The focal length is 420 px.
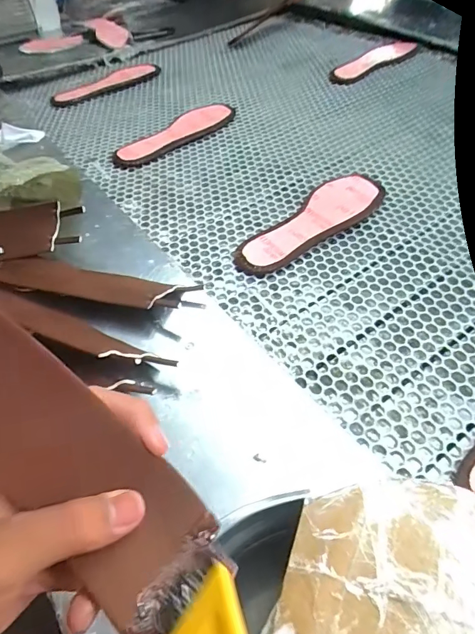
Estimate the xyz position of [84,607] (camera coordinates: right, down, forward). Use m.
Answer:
(-0.066, 0.125, 0.180)

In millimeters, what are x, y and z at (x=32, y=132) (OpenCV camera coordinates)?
(-338, -304, 690)

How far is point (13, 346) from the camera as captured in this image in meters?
0.16

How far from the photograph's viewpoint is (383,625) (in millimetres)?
210

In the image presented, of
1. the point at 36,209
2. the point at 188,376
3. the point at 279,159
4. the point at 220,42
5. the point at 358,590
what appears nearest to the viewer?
the point at 358,590

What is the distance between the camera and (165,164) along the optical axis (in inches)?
27.34

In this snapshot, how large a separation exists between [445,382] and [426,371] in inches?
0.77

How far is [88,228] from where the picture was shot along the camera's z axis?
54.4 centimetres

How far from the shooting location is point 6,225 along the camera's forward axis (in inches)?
19.50

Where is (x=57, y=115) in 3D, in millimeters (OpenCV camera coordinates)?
(-375, -418, 872)

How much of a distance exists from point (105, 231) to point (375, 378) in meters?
0.38

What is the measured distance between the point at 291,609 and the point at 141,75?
1.05 meters

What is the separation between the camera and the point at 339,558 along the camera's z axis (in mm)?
230

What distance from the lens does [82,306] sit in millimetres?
438

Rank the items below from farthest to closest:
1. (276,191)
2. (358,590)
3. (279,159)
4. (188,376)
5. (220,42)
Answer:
(220,42), (279,159), (276,191), (188,376), (358,590)

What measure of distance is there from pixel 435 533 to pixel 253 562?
108 millimetres

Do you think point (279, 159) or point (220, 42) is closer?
point (279, 159)

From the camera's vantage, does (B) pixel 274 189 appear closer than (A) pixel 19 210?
No

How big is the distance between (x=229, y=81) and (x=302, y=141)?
35.1 cm

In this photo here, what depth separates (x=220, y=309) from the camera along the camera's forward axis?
47.2 cm

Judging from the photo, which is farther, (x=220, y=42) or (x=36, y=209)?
(x=220, y=42)

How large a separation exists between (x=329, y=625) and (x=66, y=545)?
0.14 meters

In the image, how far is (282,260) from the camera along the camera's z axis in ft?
1.70
